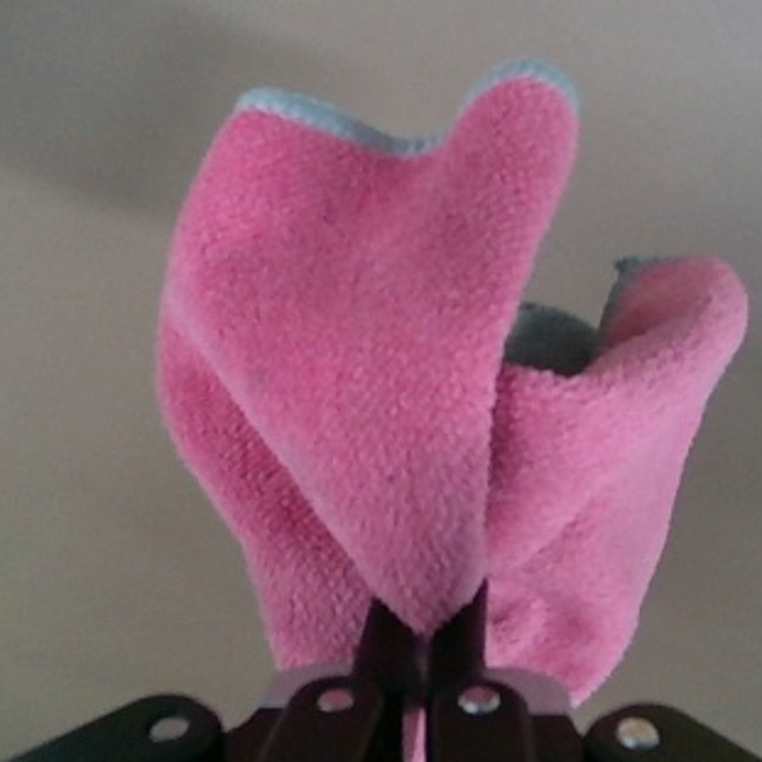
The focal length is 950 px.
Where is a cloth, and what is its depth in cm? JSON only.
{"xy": [403, 434], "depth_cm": 13.6}
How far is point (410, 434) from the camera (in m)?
0.135
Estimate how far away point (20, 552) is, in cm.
54.5
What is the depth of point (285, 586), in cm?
15.7
